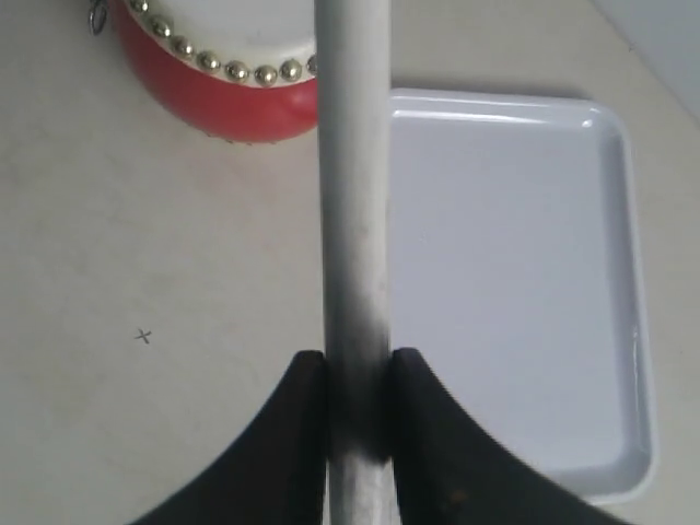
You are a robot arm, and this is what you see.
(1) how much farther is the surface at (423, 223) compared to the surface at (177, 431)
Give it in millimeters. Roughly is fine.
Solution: 46
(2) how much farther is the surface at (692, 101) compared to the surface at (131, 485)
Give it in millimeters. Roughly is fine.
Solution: 103
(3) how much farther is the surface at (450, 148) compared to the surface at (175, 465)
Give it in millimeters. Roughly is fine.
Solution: 60
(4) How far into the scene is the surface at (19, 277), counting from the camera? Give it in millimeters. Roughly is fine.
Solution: 294
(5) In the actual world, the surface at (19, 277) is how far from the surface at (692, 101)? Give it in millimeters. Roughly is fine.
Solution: 457
